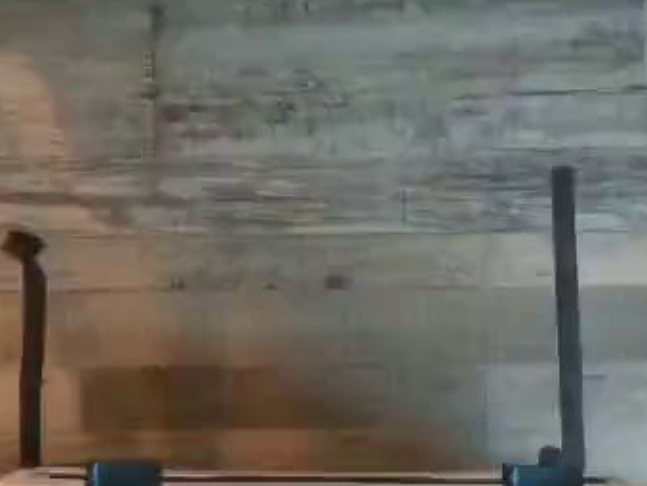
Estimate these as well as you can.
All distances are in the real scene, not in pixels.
Query: Find the distance between point (453, 88) and point (552, 372). Roughly is fine. Answer in a sentence.
Result: The direct distance between point (453, 88) and point (552, 372) works out to 10 inches.
Query: At what distance from the camera does point (19, 284) appear? Roughly is fine. Answer in a sentence.
Result: Relative to the camera, point (19, 284) sits at a depth of 39 inches.
Query: Tell me how far into the scene point (453, 88) sits, measured from the camera. Roughly is fine. Answer in a sentence.
Result: Looking through the camera, point (453, 88) is about 40 inches away.
Query: Give me the direct distance from point (19, 284) to point (143, 380). Roughly is fine. Answer in a sentence.
Result: In the real scene, point (19, 284) and point (143, 380) are separated by 5 inches, point to point.
Query: What depth would a depth sensor at the camera report for point (168, 298)? Roughly is fine. Answer in a sentence.
Result: Point (168, 298) has a depth from the camera of 39 inches.
Query: Distance from camera to point (143, 380): does it exceed 30 inches?
Result: Yes
Query: How far is point (431, 403) located from point (141, 27)? Roughly is fine. Answer in a sentence.
Result: The vector from point (431, 403) to point (141, 27) has a length of 16 inches.
